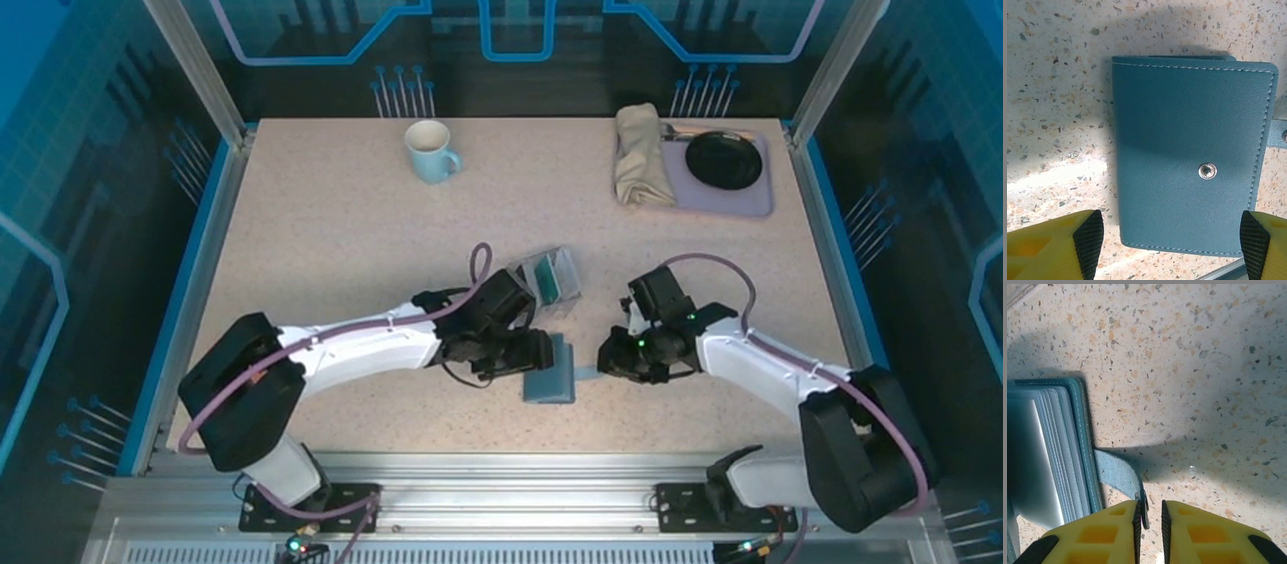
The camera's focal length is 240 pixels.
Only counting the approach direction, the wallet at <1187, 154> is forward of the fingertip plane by 4cm.
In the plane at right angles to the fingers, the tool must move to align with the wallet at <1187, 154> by 1cm right and 1cm up.
